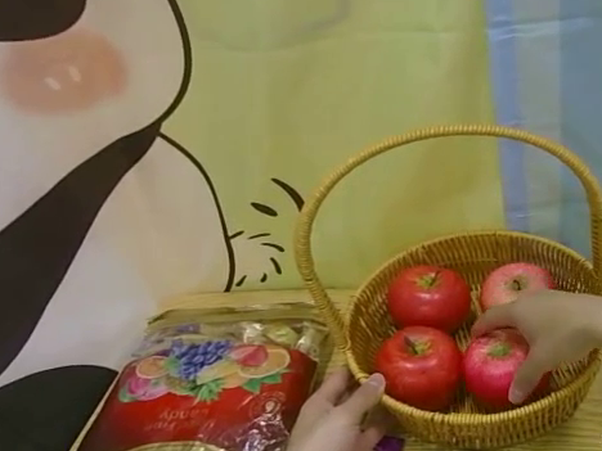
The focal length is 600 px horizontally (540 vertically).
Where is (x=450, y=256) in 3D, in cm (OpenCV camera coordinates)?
(15.8, 3.6, 64.2)

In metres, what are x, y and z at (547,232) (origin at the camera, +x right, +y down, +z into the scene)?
(0.257, 0.007, 0.606)

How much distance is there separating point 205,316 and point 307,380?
0.172m

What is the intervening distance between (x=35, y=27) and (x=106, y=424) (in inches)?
14.78

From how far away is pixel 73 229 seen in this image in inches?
25.97

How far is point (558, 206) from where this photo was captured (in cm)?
58.6

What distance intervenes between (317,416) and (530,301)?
0.606 feet

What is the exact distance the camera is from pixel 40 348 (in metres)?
0.637

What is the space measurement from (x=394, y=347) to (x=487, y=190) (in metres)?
0.197

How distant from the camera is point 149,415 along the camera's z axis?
1.945 feet

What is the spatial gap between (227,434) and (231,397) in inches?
1.57

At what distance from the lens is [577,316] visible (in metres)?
0.384

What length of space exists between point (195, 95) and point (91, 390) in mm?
342

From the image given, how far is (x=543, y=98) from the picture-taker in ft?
1.662

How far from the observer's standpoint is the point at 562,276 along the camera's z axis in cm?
57.3

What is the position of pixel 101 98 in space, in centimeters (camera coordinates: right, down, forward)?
(-16.6, -12.4, 62.2)

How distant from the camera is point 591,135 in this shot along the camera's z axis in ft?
1.725

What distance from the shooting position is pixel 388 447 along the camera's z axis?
0.529 meters
